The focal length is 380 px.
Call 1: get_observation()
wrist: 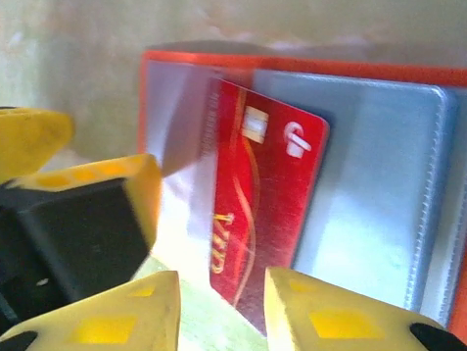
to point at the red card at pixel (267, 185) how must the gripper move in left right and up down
right 1.6 cm, up 0.1 cm

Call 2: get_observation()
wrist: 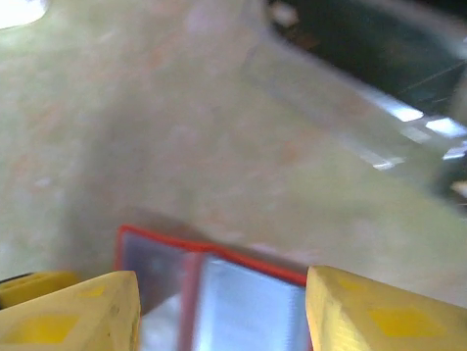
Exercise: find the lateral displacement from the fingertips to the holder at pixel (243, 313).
right 1.5 cm

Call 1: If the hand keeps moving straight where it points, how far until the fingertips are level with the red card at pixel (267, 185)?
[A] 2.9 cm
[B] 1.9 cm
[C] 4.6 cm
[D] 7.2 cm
C

